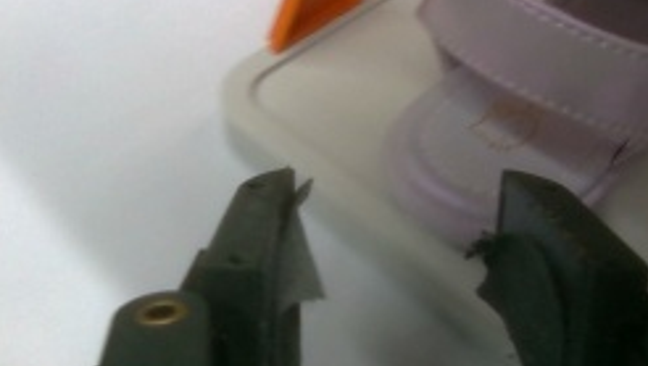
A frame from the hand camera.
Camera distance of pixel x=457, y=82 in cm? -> approximately 16.9 centimetres
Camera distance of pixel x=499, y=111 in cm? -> approximately 16.1 centimetres
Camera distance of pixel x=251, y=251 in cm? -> approximately 7.4 centimetres
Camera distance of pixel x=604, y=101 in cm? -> approximately 12.6 centimetres
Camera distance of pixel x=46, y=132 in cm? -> approximately 18.4 centimetres
